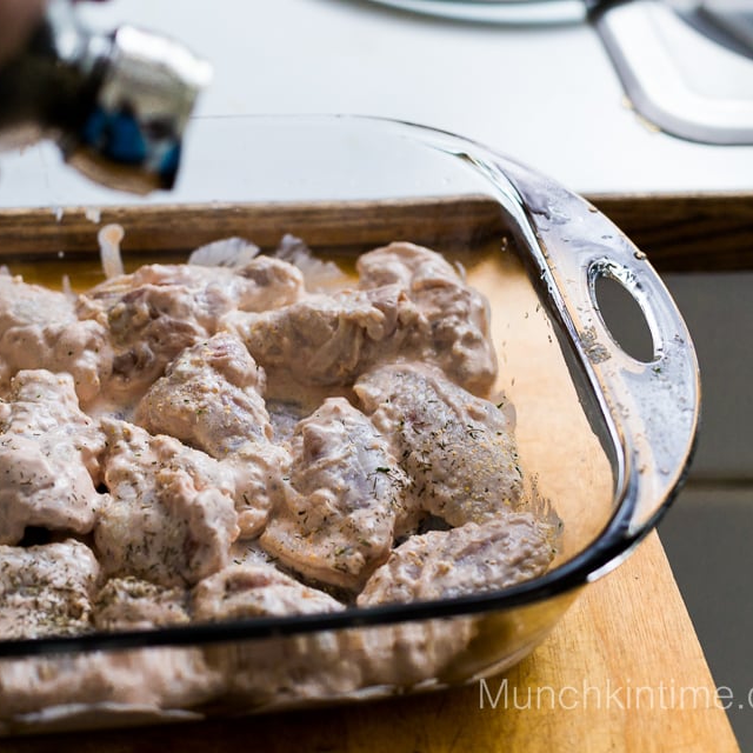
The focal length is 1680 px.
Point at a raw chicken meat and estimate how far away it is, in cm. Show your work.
Position in the image: (375, 326)
Opposite edges: (225, 328), (486, 312)
Apparent span = √((486 - 225)² + (328 - 312)²) = 261 px
Physical span ≈ 8.8 cm
Depth = focal length × physical span / apparent span = 1680 × 8.8 / 261 = 56.6 cm
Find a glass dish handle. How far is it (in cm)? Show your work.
Position in the image: (599, 358)
Opposite edges: (507, 160), (673, 495)
Apparent span = √((673 - 507)² + (495 - 160)²) = 374 px
Physical span ≈ 11.6 cm
Depth = focal length × physical span / apparent span = 1680 × 11.6 / 374 = 52.1 cm
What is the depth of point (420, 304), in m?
0.57
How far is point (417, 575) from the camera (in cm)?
49.1
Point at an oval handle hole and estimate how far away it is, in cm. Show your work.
Position in the image: (624, 318)
Opposite edges: (598, 274), (651, 361)
Apparent span = √((651 - 598)² + (361 - 274)²) = 102 px
Physical span ≈ 4.1 cm
Depth = focal length × physical span / apparent span = 1680 × 4.1 / 102 = 67.5 cm
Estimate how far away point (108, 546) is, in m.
0.50
